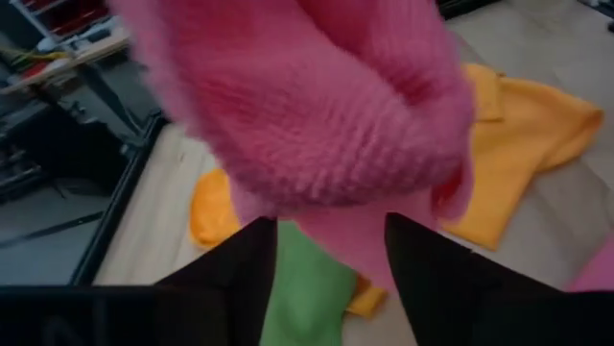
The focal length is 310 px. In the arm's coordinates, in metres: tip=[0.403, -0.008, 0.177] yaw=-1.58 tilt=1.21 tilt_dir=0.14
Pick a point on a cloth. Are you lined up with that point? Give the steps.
Cloth: pixel (317, 125)
Where the gripper would land if lowered straight down: (338, 229)
Offset right in the picture ≈ 0.005 m, ignoring height (the point only appears left of the landing spot because of the viewpoint)
Offset up in the picture ≈ 0.014 m
Picture right, in the arm's axes = (cos(yaw), sin(yaw)) = (cos(-1.58), sin(-1.58)) = (-0.009, -1.000)
Picture up, in the arm's axes = (-sin(yaw), cos(yaw)) = (1.000, -0.009)
Move = offset right * picture right + offset up * picture up = 0.005 * (-0.009, -1.000) + 0.014 * (1.000, -0.009) = (0.014, -0.005) m
Goal = tip + move = (0.403, -0.008) + (0.014, -0.005) = (0.417, -0.013) m
Distance to move = sqrt(0.014^2 + (-0.005)^2) = 0.015 m
Lined up (within 0.02 m)? 0.015 < 0.02, so yes
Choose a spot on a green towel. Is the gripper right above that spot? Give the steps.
Green towel: pixel (302, 287)
Where the gripper would land if lowered straight down: (338, 229)
Offset right in the picture ≈ -0.072 m
Offset up in the picture ≈ 0.062 m, ignoring height (the point only appears below the landing spot because of the viewpoint)
Picture right, in the arm's axes = (cos(yaw), sin(yaw)) = (cos(-1.58), sin(-1.58)) = (-0.009, -1.000)
Picture up, in the arm's axes = (-sin(yaw), cos(yaw)) = (1.000, -0.009)
Move = offset right * picture right + offset up * picture up = -0.072 * (-0.009, -1.000) + 0.062 * (1.000, -0.009) = (0.063, 0.071) m
Goal = tip + move = (0.403, -0.008) + (0.063, 0.071) = (0.466, 0.063) m
Distance to move = sqrt(0.063^2 + 0.071^2) = 0.095 m
Lined up (within 0.02 m)? 0.095 >= 0.02, so no
